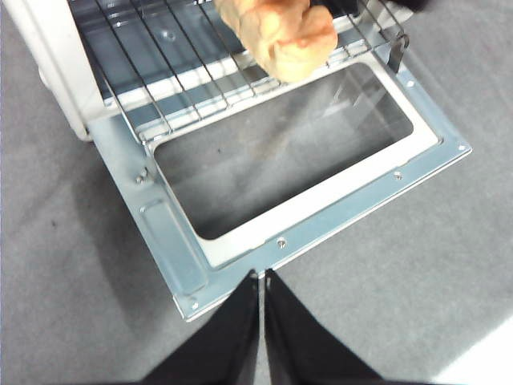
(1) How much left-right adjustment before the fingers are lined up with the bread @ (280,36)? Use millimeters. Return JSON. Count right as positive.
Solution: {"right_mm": 13}
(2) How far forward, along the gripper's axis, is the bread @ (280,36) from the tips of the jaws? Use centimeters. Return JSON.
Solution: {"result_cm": 16.3}
